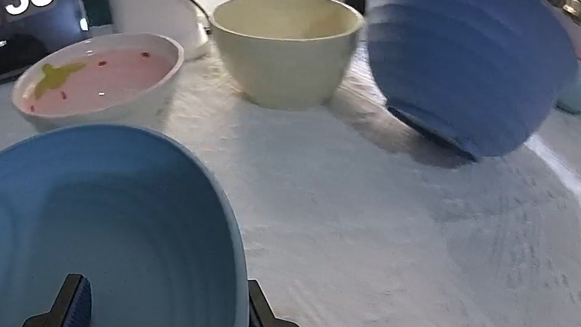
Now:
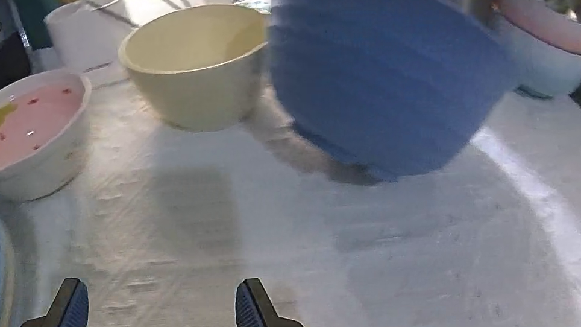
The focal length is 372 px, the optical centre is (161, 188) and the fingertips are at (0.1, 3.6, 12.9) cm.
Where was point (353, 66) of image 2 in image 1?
[464, 41]
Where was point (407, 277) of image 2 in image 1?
[493, 247]
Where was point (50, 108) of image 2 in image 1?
[120, 73]
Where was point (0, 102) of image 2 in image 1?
[68, 59]
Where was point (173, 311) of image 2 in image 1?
[284, 275]
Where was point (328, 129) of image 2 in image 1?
[434, 99]
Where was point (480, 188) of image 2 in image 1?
[535, 178]
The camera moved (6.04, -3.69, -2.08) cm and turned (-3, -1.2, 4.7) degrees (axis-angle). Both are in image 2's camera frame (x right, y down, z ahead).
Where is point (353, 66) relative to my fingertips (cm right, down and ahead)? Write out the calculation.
Match in image 1: (464, 41)
Lens distortion: too large to triangulate
Estimated depth ≈ 13.8 cm
Right of the camera ≈ 8.2 cm
Down from the camera ≈ -5.3 cm
Offset = (right, down, depth) - fingertips = (8.2, -5.3, 13.8) - (0.1, 3.6, 12.9) = (8.1, -8.9, 0.9) cm
Between the fingers? no
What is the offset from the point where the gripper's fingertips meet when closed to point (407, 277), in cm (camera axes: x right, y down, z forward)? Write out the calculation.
Match in image 1: (493, 247)
Lens distortion: too large to triangulate
Estimated depth ≈ 16.1 cm
Right of the camera ≈ 12.9 cm
Down from the camera ≈ 4.7 cm
Offset = (right, down, depth) - fingertips = (12.9, 4.7, 16.1) - (0.1, 3.6, 12.9) = (12.8, 1.1, 3.2) cm
Between the fingers? no
